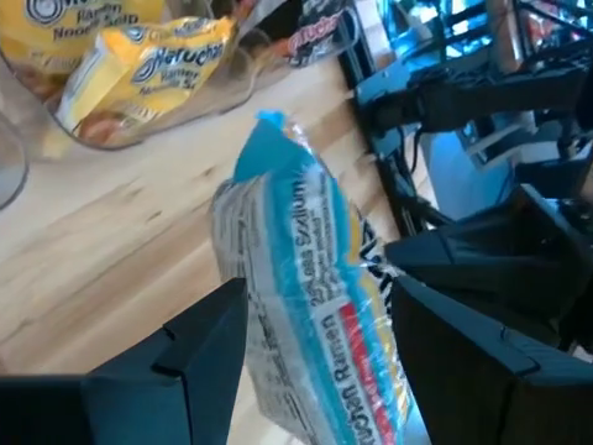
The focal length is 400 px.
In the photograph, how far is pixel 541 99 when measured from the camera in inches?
18.11

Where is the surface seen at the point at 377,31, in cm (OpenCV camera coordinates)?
(14.1, -33.5, 70.8)

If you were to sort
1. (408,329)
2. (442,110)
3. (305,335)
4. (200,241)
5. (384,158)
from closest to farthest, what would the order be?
(408,329), (305,335), (200,241), (442,110), (384,158)

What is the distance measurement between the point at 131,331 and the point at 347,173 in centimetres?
39.9

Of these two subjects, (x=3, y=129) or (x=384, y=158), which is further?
(x=384, y=158)

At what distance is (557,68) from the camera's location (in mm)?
464

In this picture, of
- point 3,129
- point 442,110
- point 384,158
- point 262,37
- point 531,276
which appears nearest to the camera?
point 531,276

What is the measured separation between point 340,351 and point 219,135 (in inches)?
13.18

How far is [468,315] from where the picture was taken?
8.2 cm

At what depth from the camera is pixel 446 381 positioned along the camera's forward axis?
0.254 feet

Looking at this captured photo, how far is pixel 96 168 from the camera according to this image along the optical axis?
1.064 ft

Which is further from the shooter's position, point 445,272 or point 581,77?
point 581,77

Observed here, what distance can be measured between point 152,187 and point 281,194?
0.262 meters

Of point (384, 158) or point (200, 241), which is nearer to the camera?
point (200, 241)

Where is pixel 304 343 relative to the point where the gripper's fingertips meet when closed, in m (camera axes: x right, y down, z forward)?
(-0.003, 0.023, 0.034)

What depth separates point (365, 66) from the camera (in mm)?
656

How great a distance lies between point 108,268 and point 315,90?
384 mm

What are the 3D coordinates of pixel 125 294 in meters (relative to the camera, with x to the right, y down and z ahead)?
(-0.146, 0.062, 0.334)

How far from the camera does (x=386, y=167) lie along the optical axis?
26.82 inches

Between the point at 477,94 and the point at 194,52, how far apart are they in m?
0.389

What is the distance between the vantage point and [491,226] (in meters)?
0.194

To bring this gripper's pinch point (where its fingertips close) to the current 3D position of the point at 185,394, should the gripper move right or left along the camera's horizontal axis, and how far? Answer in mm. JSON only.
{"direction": "left", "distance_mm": 22}

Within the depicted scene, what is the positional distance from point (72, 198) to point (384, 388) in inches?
10.78

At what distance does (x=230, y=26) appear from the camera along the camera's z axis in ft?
1.011

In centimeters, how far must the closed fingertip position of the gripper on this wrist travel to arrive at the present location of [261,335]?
5.0

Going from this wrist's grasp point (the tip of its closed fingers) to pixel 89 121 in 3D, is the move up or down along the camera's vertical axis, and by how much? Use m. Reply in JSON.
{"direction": "up", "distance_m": 0.087}

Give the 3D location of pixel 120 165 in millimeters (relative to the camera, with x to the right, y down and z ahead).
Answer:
(-153, -50, 341)
